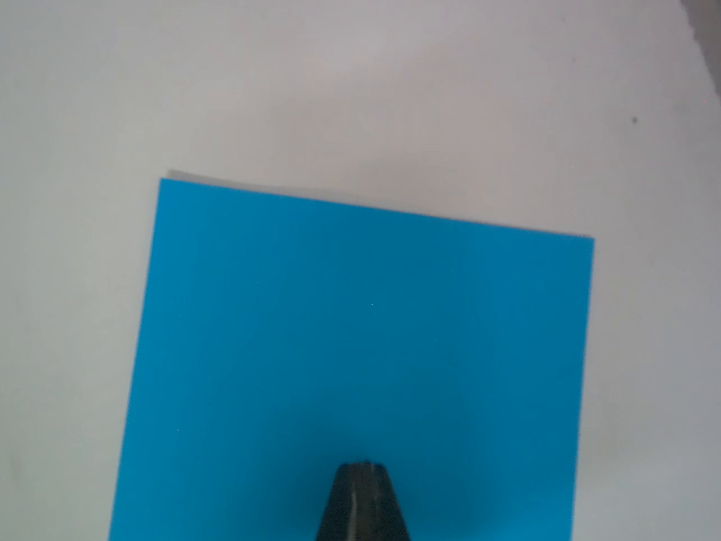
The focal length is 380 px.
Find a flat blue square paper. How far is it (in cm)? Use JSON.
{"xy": [353, 315], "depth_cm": 10.0}
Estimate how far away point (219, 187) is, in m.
0.101
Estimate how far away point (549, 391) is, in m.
0.101
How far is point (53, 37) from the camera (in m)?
0.102
